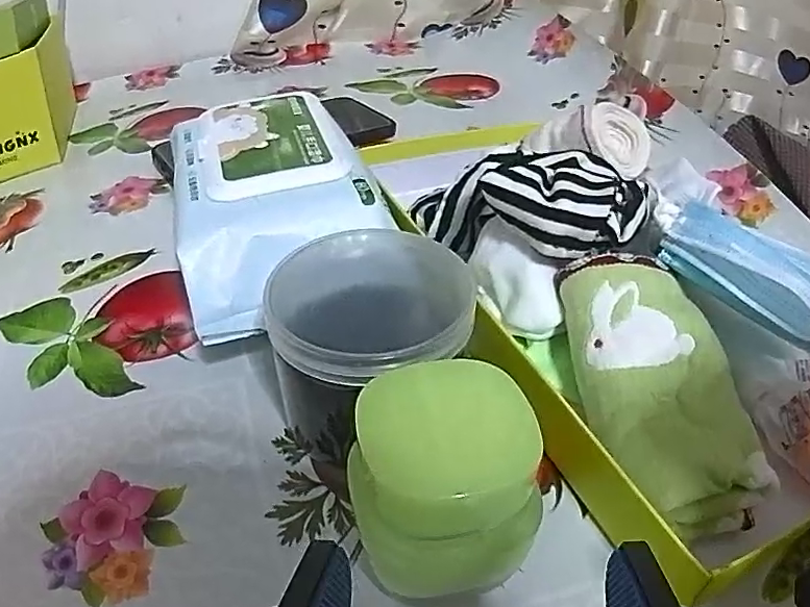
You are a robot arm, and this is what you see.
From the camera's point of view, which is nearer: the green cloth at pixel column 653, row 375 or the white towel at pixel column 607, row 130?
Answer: The green cloth.
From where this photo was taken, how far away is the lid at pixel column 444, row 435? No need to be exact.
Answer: 165 mm.
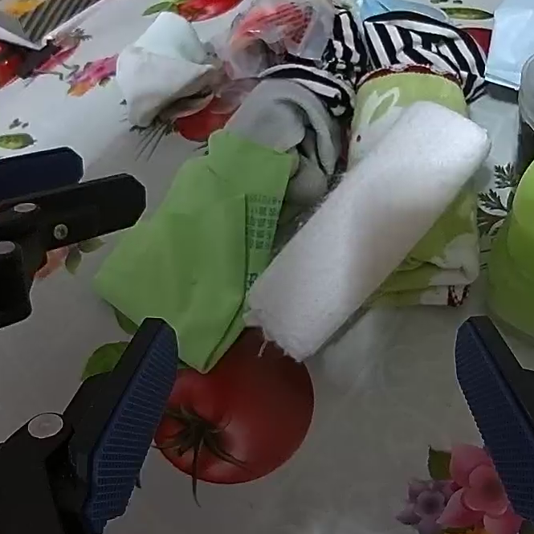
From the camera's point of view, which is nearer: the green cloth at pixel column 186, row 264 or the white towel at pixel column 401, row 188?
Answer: The white towel.
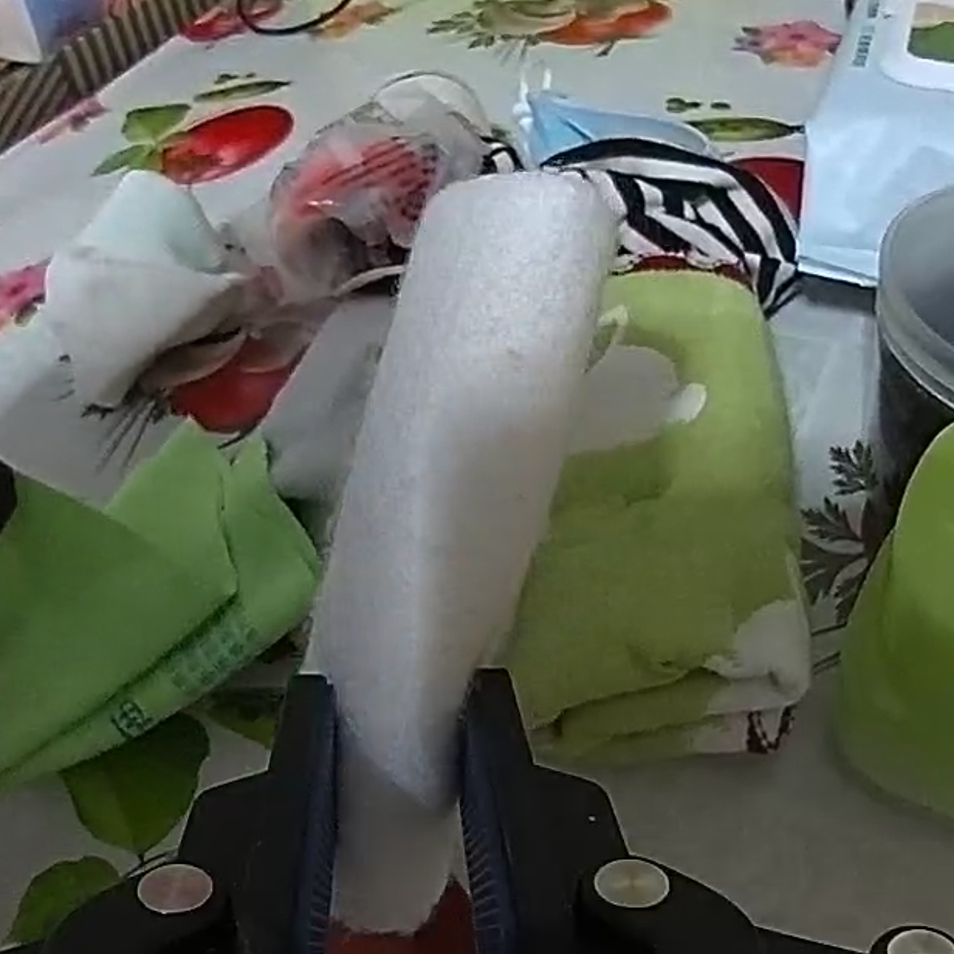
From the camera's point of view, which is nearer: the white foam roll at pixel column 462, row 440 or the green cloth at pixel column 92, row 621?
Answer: The white foam roll.
